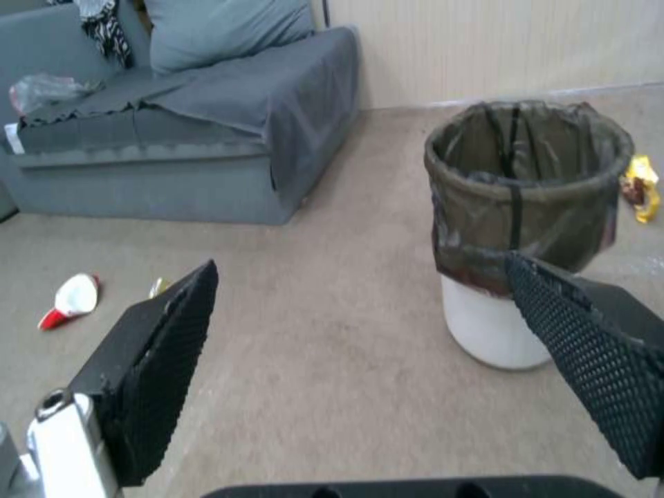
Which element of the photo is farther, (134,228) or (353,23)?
(353,23)

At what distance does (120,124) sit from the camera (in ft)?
3.47

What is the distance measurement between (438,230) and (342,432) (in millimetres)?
284

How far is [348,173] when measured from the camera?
119.6 cm

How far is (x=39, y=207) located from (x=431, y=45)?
1785 millimetres

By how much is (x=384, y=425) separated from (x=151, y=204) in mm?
1044

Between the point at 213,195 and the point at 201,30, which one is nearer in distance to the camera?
the point at 213,195

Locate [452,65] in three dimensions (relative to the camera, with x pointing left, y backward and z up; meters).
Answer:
(-0.516, -1.411, 0.592)

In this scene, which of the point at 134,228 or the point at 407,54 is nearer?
the point at 134,228

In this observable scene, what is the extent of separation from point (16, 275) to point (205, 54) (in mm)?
876

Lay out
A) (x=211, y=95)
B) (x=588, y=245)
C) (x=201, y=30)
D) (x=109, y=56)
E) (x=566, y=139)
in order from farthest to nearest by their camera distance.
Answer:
(x=109, y=56) → (x=201, y=30) → (x=211, y=95) → (x=566, y=139) → (x=588, y=245)

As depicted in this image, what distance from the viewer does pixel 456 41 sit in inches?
53.80

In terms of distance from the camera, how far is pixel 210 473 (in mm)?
535

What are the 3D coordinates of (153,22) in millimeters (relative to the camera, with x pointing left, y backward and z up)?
(720, -1389, 717)

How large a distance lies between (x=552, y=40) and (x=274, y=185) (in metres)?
1.13

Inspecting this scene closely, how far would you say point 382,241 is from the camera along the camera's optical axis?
885mm

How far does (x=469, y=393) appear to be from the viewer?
54.3 centimetres

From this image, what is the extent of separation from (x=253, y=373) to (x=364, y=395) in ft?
0.72

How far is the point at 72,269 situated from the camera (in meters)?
1.09

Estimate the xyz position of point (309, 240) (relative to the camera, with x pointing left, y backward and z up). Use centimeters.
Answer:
(5.5, -95.6, 2.9)

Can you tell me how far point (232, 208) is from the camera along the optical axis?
1073 mm

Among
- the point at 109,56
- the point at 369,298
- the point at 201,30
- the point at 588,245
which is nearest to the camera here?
the point at 588,245

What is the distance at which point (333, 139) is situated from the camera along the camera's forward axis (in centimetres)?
124.6
